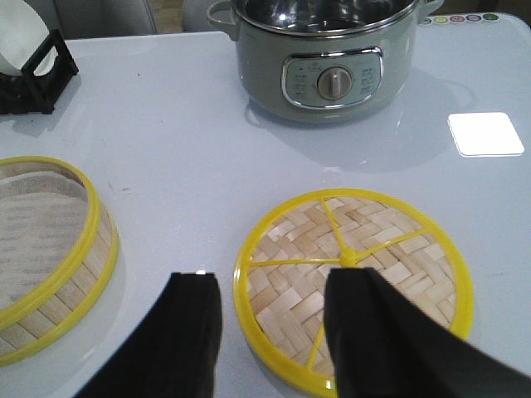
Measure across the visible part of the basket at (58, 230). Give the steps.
Real size ≈ 18.9 cm
Edges: (59, 160), (59, 337)
Apparent size = 337 - 160 = 177 px
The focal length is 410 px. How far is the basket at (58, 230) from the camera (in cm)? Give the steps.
Depth = focal length × real size / apparent size = 410 × 18.9 / 177 = 43.8 cm
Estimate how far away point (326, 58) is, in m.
0.460
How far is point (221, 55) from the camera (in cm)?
70.3
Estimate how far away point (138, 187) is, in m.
0.512
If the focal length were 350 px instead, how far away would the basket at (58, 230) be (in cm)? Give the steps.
Depth = focal length × real size / apparent size = 350 × 18.9 / 177 = 37.4 cm
